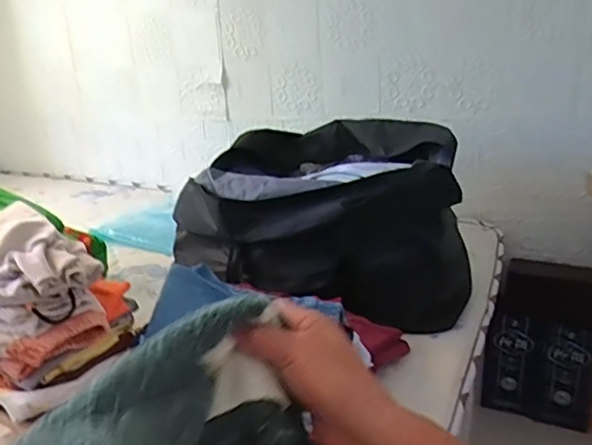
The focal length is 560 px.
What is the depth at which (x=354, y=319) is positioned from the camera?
0.930 metres

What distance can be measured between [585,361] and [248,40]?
4.258ft

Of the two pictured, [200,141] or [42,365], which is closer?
[42,365]

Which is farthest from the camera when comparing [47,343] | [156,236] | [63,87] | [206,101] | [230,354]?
[63,87]

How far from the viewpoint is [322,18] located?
158.9 centimetres

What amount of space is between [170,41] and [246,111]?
0.339 m

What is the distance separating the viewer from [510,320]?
1.504 meters

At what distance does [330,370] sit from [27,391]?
17.05 inches

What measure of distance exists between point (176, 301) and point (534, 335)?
1106mm

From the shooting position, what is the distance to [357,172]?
106.5 cm

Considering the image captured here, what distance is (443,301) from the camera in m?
1.012

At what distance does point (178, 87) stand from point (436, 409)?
138.3 cm

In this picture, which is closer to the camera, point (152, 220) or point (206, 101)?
point (152, 220)

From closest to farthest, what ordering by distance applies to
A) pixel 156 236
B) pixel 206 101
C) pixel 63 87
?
pixel 156 236 < pixel 206 101 < pixel 63 87

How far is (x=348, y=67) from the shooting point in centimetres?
160.1

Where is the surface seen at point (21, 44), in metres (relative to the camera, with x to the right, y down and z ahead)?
(-1.003, -0.652, 2.063)

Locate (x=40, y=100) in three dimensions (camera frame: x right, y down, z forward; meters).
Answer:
(-0.962, -0.462, 2.125)

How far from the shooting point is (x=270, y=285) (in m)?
1.062

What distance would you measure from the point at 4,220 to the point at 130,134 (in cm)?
129.7

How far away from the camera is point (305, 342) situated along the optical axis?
0.366m

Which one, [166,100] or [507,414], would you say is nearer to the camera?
[507,414]

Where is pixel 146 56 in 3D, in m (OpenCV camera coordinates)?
(-0.501, -0.555, 1.891)

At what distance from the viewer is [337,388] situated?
35.0 cm
